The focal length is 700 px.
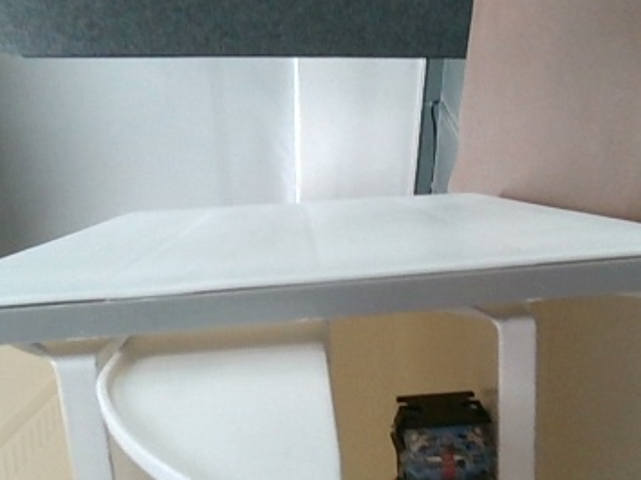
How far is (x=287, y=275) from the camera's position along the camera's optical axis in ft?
0.683

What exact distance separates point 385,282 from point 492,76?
1.308 ft

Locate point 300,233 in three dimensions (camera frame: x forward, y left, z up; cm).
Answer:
(31.7, 0.8, 0.2)

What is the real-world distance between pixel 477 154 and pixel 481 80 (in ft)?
0.201

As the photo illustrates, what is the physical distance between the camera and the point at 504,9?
52.2cm

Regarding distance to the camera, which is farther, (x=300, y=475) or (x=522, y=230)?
(x=522, y=230)

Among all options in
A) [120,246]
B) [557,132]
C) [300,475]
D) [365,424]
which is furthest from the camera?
[557,132]

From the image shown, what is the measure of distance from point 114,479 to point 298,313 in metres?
0.077

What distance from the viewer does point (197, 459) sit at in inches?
6.04

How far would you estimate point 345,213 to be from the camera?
0.399m

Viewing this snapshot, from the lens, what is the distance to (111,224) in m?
0.421

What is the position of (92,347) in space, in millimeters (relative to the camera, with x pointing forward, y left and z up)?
(208, 66, -32)

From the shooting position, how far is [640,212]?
31.9cm

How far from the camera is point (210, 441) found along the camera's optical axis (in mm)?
161

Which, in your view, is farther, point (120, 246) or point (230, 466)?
point (120, 246)

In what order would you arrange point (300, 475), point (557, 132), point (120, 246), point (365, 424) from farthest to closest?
point (557, 132)
point (120, 246)
point (365, 424)
point (300, 475)

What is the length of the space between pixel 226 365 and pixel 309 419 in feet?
0.142

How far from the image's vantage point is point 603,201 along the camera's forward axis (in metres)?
0.359

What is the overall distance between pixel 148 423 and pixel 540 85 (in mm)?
364

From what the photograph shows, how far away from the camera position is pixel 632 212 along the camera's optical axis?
327 millimetres

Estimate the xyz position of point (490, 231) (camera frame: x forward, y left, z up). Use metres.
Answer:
(0.286, -0.070, 0.003)

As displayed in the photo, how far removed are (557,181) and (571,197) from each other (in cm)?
2.5
